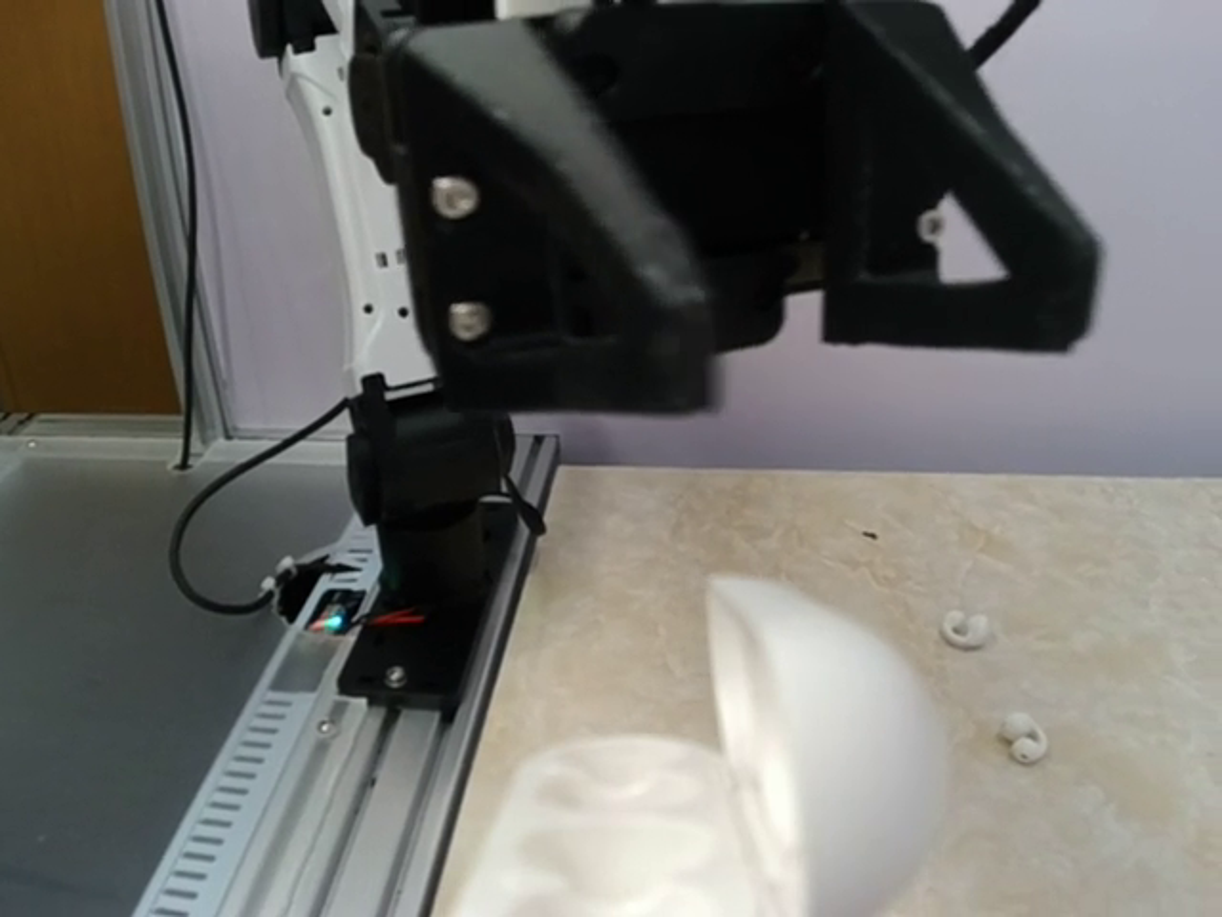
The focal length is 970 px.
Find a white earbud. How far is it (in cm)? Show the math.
Location: (965, 631)
Endpoints: (940, 630), (990, 630)
Size in the image = 990 - 940 = 50 px
True size ≈ 2.9 cm
Depth = focal length × true size / size in the image = 970 × 2.9 / 50 = 56.3 cm
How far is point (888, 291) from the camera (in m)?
0.16
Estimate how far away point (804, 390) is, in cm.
74.5
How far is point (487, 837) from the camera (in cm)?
43.2
